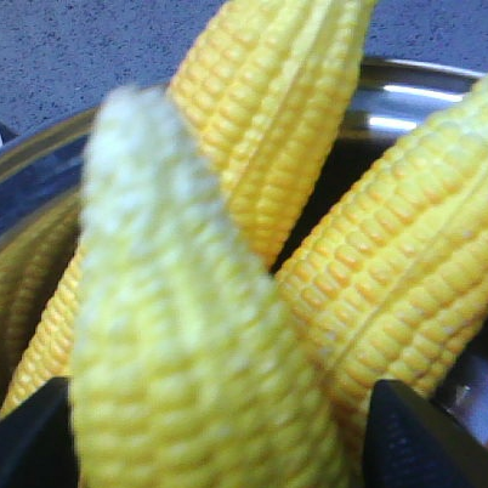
Input: Where's the corn at (395, 279) relative to the claw, left or right?
[1] right
[2] left
Output: 1
Input: How far away from the viewer does the corn at (395, 279) sit?
[1] 72 mm
[2] 118 mm
Output: 2
Input: What vertical correction in the tool frame aligns the tool tip with the corn at (395, 279)?
[1] 28 mm up
[2] 28 mm down
Output: 1
